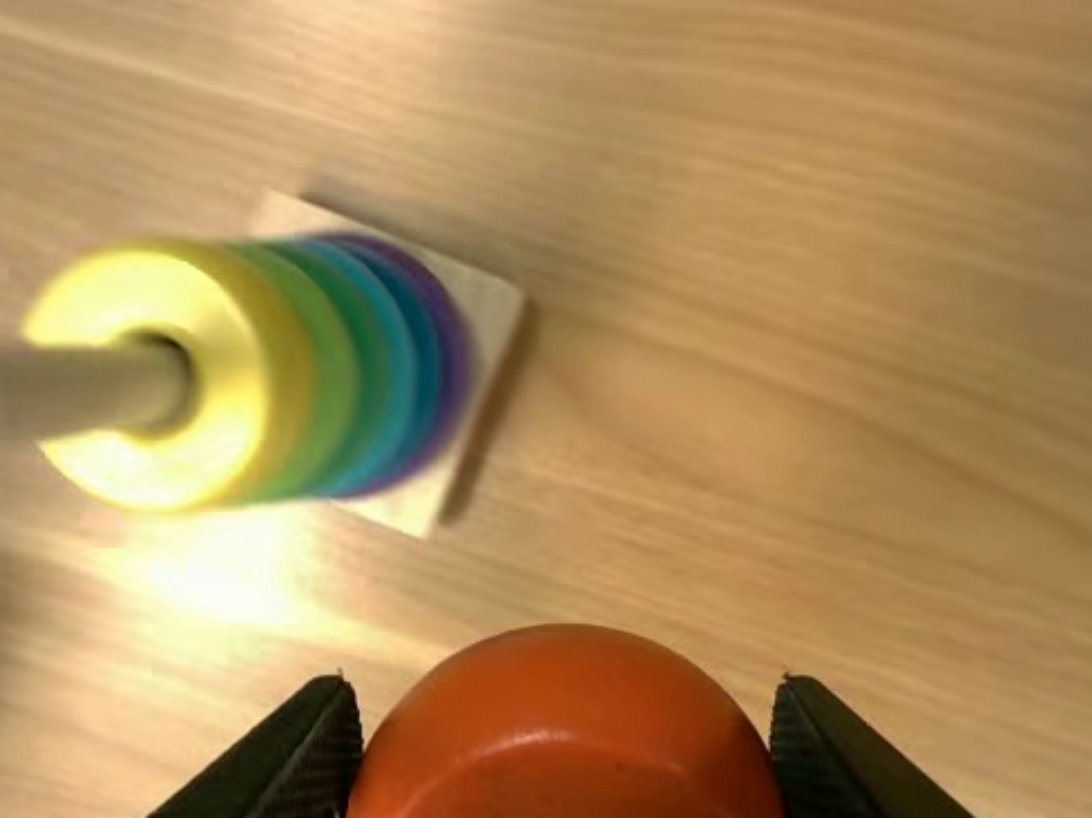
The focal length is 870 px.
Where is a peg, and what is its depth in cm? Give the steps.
Pixel: (54, 396)
Endpoints: (29, 346), (45, 441)
Size in pixels = √((45 - 29)² + (441 - 346)²) = 96 px
Actual size ≈ 1.3 cm
Distance = focal length · actual size / size in pixels = 870 · 1.3 / 96 = 11.8 cm
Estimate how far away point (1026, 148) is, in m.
0.270
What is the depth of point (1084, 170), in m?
0.270
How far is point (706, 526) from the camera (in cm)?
28.5
